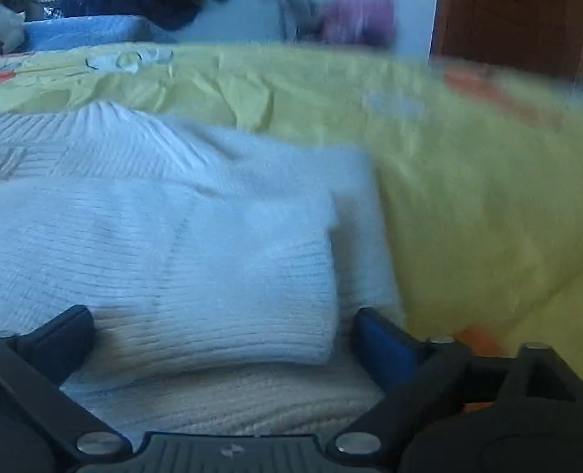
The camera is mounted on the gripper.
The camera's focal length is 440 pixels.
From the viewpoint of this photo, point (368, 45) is 171 cm away.
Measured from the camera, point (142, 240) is 17 cm away.
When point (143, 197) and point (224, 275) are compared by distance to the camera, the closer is point (224, 275).
